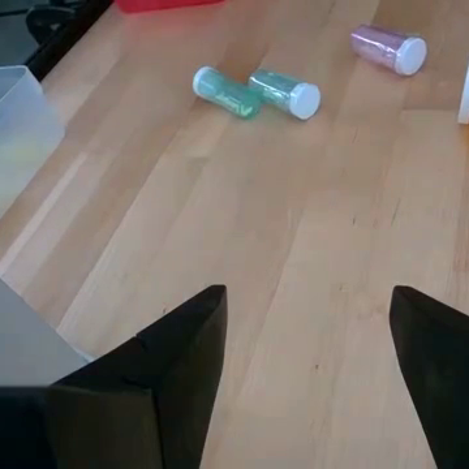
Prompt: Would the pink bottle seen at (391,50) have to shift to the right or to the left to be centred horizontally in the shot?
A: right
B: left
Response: B

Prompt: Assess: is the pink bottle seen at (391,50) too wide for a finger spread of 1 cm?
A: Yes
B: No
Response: A

